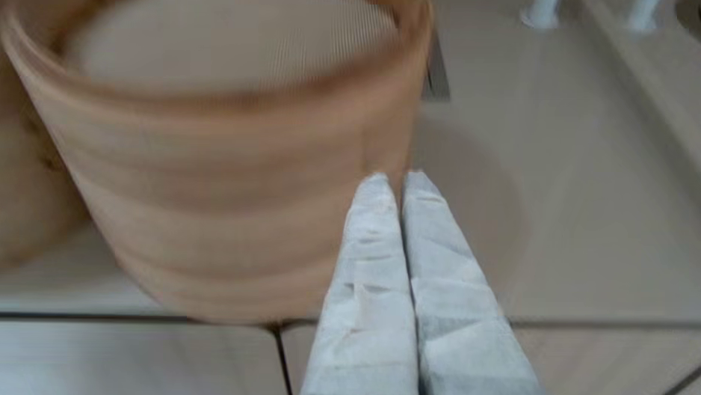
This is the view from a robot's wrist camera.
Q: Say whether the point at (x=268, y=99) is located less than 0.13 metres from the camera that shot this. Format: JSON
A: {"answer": false}
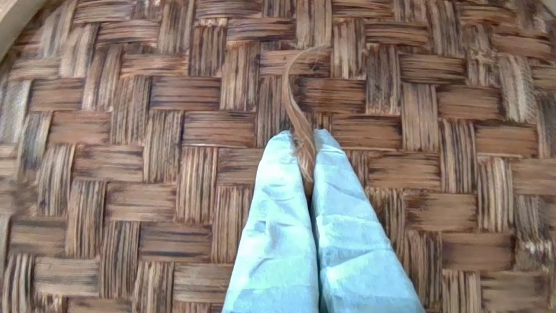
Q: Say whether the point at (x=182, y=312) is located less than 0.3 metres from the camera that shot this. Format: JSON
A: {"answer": true}
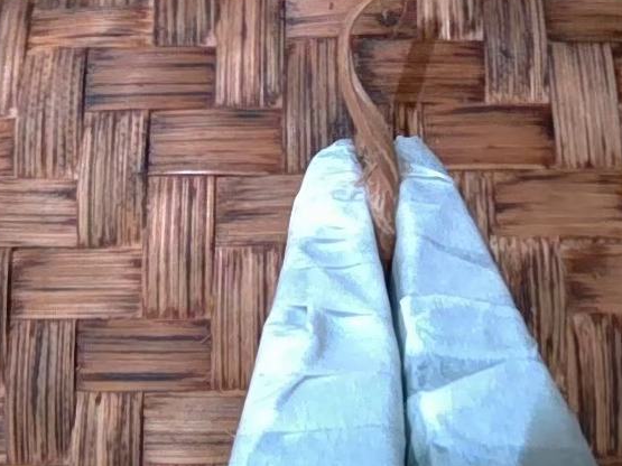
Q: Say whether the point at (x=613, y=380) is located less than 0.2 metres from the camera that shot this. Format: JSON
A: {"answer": true}
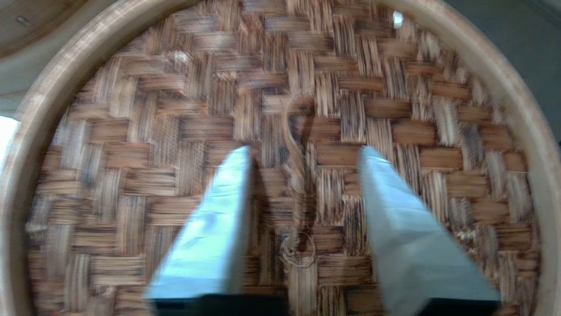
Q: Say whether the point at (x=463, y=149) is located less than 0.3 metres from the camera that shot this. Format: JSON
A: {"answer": true}
